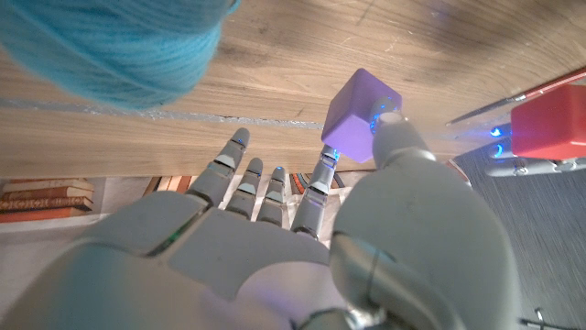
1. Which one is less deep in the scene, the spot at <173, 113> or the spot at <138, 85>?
Closer: the spot at <138, 85>
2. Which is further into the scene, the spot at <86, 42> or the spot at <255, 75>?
The spot at <255, 75> is further away.
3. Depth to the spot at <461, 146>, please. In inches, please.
24.7 in or so.
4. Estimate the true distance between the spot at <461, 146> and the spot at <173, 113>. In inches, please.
The distance is about 29.9 in.
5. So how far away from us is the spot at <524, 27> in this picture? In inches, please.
Around 9.4 in.
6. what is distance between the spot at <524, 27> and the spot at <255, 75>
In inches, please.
That's roughly 12.5 in.
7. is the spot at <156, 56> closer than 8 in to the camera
yes
